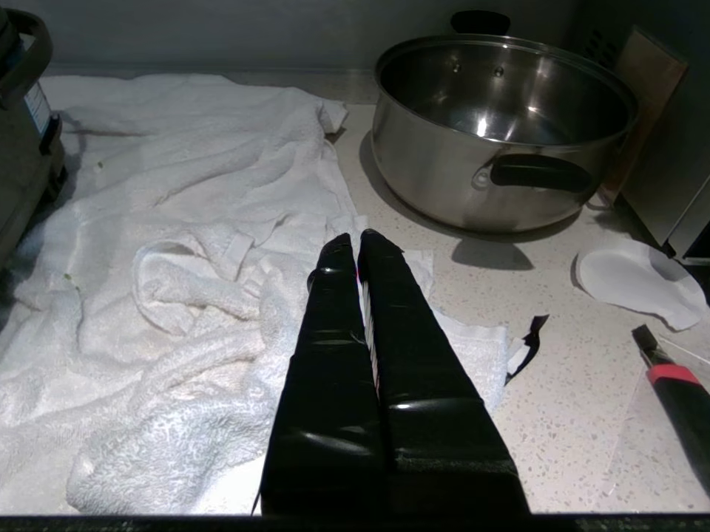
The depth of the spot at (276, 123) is 55.2 cm.
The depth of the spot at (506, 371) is 34.9 cm.
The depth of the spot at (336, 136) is 55.5 cm.
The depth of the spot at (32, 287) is 36.1 cm.
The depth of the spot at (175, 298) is 36.0 cm.
